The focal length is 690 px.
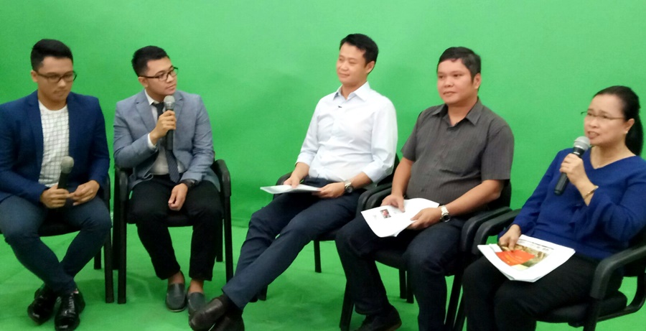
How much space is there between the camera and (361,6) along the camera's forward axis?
4172 mm

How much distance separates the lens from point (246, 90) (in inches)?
177

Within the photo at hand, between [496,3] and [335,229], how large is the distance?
5.48 ft

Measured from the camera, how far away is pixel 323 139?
359cm

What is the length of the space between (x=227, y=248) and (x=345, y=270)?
0.77 m

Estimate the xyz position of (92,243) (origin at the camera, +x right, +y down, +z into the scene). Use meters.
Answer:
(-1.09, 0.37, 3.26)

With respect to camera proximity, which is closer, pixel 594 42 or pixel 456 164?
pixel 456 164

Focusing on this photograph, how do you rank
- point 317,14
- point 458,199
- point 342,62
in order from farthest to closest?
point 317,14
point 342,62
point 458,199

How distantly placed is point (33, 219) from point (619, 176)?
2.47m

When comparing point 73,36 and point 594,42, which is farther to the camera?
point 73,36

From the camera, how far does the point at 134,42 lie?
14.8 feet

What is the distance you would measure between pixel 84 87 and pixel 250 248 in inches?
82.2

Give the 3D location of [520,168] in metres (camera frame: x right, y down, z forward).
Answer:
(1.15, 0.02, 4.02)

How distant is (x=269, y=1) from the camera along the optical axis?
4363mm

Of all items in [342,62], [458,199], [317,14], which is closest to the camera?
[458,199]

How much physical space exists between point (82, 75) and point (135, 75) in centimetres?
35

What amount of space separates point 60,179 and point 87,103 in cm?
54

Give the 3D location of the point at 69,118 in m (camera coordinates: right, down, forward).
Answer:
(-1.23, -0.23, 3.36)

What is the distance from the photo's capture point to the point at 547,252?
8.21 feet

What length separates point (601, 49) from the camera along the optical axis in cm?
372

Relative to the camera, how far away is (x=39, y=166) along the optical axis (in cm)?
330

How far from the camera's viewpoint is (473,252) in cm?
271
